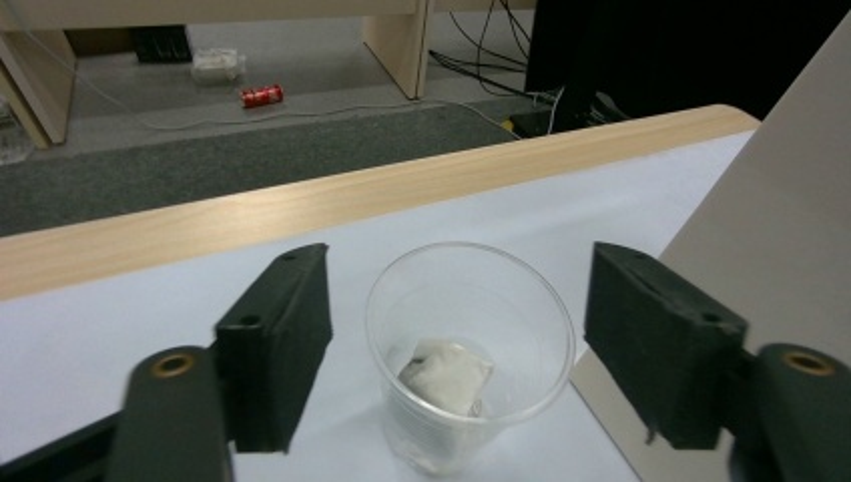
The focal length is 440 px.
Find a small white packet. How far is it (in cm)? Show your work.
Pixel: (448, 378)
Opposite edges: (412, 357), (480, 391)
Apparent size = sqrt((480 - 412)^2 + (391 - 357)^2) = 76 px
Real size: about 3.5 cm
Distance = focal length * real size / apparent size = 440 * 3.5 / 76 = 20.3 cm
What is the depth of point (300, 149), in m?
1.41
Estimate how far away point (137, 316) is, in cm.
23.2
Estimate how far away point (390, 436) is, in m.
0.20
